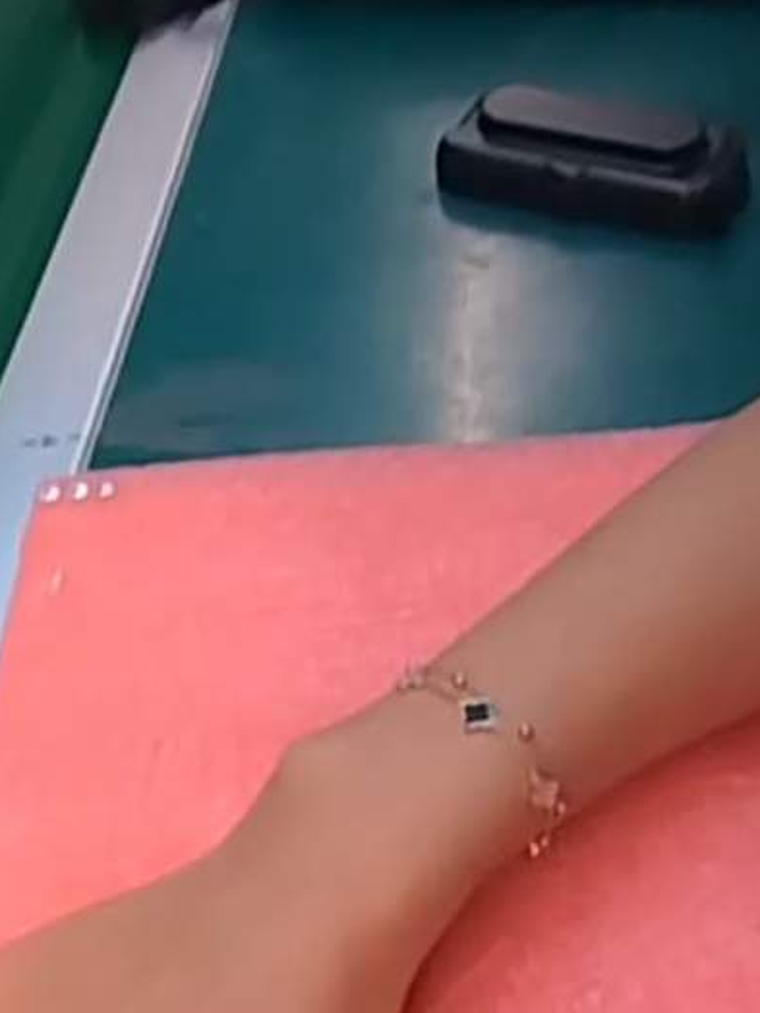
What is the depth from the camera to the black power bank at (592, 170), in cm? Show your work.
Opposite edges: (441, 137), (748, 188)
True span across the view ≈ 11.0 cm
Span in pixels = √((748 − 441)² + (188 − 137)²) = 311 px
Focal length ≈ 1510 px
Depth = focal length × true span / span in pixels = 1510 × 11.0 / 311 = 53.4 cm
